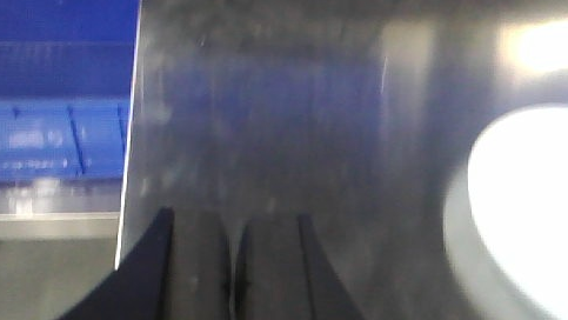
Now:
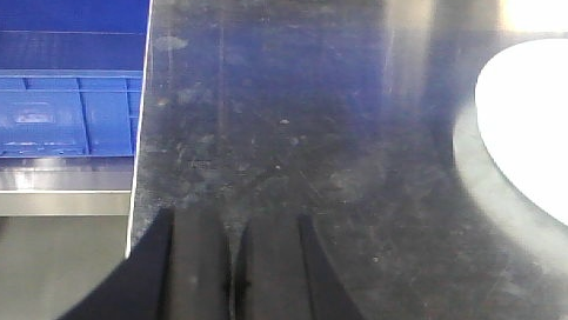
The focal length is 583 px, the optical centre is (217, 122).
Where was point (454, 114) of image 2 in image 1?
[444, 193]
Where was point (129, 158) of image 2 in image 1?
[119, 180]
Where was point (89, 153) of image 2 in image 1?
[82, 175]
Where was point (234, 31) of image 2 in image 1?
[221, 96]
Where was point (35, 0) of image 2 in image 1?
[26, 12]
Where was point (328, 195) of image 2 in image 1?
hidden
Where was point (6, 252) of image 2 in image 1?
[4, 259]
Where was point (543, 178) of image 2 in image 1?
[533, 268]
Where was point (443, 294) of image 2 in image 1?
out of view
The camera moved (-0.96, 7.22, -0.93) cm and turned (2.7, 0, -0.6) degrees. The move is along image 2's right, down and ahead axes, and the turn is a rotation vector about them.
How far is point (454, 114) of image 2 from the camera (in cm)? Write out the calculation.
Match in image 1: (444, 193)
Lens distortion: small
Corrected for the turn = (444, 193) rotated by (-2.7, 0, 0.6) degrees = (445, 223)
Parallax in y = 223 - 114 = 109 px
Pixels from centre = 223 - 122 = 101 px
Depth = (focal length * move down - pixels from centre * move ahead) / parallax = (583 * 7.22 - 101 * (-0.93)) / 109 = (4209.26 - (-93.93)) / 109 = 4303.19 / 109 = 39.5 cm
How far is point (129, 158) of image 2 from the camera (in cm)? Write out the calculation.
Match in image 1: (119, 180)
Lens distortion: small
Corrected for the turn = (119, 180) rotated by (-2.7, 0, 0.6) degrees = (118, 207)
Parallax in y = 207 - 158 = 49 px
Pixels from centre = 207 - 122 = 85 px
Depth = (focal length * move down - pixels from centre * move ahead) / parallax = (583 * 7.22 - 85 * (-0.93)) / 49 = (4209.26 - (-79.05)) / 49 = 4288.31 / 49 = 87.5 cm
